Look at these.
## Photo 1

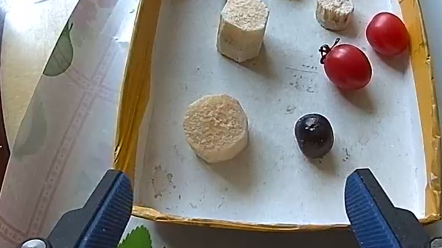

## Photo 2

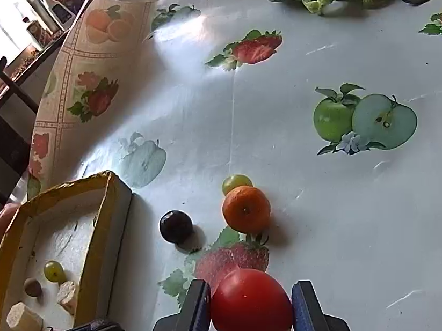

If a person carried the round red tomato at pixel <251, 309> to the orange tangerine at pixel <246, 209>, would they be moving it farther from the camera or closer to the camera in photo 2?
farther
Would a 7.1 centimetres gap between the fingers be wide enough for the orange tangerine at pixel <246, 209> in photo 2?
Yes
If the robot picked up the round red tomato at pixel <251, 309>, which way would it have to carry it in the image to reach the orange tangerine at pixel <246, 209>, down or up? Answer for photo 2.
up
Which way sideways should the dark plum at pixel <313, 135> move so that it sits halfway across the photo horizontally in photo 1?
left
